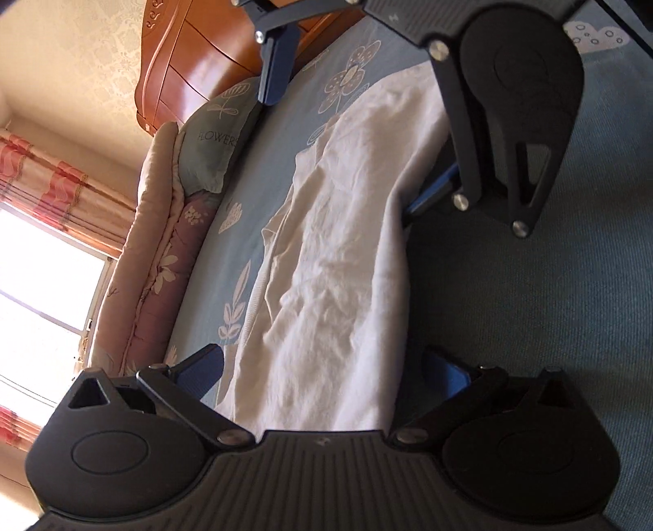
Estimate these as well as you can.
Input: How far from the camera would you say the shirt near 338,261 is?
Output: It's about 209 mm away.
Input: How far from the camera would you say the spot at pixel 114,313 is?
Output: It's about 696 mm away.
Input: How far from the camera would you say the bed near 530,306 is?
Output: It's about 107 mm away.
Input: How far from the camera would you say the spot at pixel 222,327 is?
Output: It's about 408 mm away.
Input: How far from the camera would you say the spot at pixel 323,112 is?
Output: It's about 429 mm away.
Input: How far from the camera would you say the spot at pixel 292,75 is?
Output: It's about 774 mm away.
